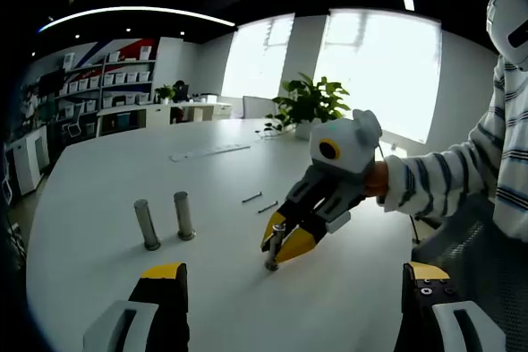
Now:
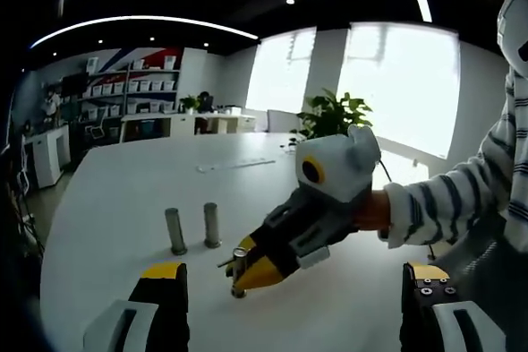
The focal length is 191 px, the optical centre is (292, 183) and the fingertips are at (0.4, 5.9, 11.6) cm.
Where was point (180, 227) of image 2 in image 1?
[151, 220]
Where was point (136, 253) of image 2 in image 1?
[110, 251]
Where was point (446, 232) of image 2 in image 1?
[437, 205]
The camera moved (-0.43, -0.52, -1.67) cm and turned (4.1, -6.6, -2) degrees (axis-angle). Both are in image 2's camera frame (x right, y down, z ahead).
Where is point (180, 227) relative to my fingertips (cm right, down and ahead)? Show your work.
In image 1: (151, 220)
Lens distortion: too large to triangulate
Depth ~ 21.4 cm
Right of the camera ~ -14.6 cm
Down from the camera ~ 5.8 cm
Offset = (right, down, depth) - fingertips = (-14.6, 5.8, 21.4) - (0.4, 5.9, 11.6) = (-15.0, -0.1, 9.8) cm
Between the fingers? no
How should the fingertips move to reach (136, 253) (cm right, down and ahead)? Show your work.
In image 1: (110, 251)
Lens distortion: too large to triangulate
Depth ~ 18.8 cm
Right of the camera ~ -22.0 cm
Down from the camera ~ 9.8 cm
Offset = (right, down, depth) - fingertips = (-22.0, 9.8, 18.8) - (0.4, 5.9, 11.6) = (-22.4, 3.9, 7.2) cm
Between the fingers? no
